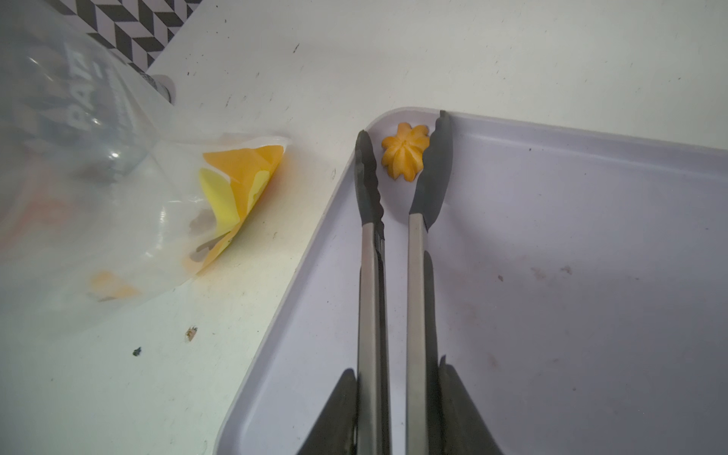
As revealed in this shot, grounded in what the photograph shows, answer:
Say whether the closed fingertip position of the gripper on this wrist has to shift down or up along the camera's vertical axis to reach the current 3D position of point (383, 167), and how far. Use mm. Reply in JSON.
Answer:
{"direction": "up", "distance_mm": 99}

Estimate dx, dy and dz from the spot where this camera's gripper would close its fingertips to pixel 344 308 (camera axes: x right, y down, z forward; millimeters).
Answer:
(-21, -4, 75)

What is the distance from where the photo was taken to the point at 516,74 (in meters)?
0.203

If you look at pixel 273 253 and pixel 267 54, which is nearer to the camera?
pixel 273 253

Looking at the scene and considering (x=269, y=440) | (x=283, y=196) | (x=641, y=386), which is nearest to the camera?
(x=641, y=386)

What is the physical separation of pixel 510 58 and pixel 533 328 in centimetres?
19.8

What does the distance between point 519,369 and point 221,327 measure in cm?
20.0

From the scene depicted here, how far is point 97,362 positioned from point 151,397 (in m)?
0.071

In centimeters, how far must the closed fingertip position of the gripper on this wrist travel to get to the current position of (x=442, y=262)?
8.8

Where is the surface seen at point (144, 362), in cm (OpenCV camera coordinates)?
(-18.1, 9.4, 19.9)

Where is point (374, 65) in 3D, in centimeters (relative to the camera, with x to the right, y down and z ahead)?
(0.0, -15.4, 24.8)

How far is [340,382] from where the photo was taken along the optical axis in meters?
0.076

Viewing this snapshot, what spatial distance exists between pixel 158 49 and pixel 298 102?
348 mm

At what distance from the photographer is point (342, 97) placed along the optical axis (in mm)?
243

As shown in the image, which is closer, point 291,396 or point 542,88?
point 291,396

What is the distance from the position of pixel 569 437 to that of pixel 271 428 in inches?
6.41

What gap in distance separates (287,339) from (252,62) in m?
0.301

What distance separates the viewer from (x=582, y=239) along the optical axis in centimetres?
15.0

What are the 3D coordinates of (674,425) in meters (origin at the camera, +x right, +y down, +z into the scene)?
(0.135, 0.081, 0.114)

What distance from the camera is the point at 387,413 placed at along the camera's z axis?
2.82 inches

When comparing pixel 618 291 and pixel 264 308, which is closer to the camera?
pixel 618 291

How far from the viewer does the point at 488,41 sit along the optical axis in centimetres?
22.3

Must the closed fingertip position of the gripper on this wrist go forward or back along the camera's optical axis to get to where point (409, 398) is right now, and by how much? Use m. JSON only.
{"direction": "back", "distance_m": 0.022}

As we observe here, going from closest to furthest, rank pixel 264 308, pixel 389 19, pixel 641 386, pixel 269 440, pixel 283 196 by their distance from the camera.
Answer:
pixel 641 386 < pixel 269 440 < pixel 264 308 < pixel 283 196 < pixel 389 19

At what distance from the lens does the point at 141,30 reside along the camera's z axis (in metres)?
0.390

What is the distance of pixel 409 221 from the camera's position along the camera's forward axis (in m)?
0.117

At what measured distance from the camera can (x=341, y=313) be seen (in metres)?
0.170
